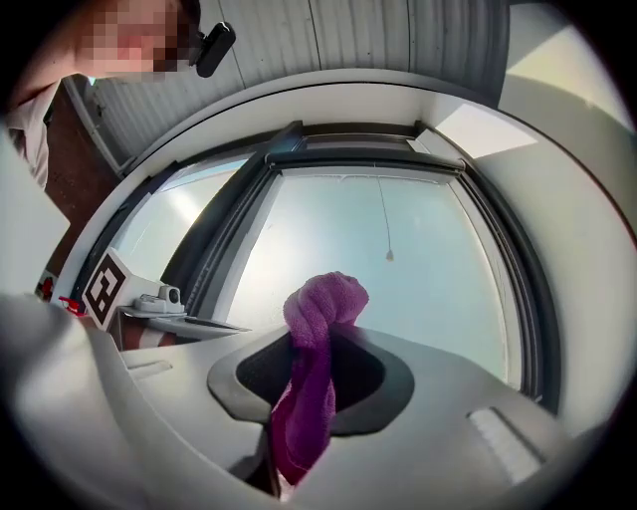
Which is the far one, pixel (309, 318) or pixel (318, 120)?
Answer: pixel (318, 120)
Pixel (287, 244) nearer to the lens than pixel (270, 133)?
Answer: Yes.
depth check: pixel (256, 128) beyond pixel (280, 150)?
Answer: Yes.
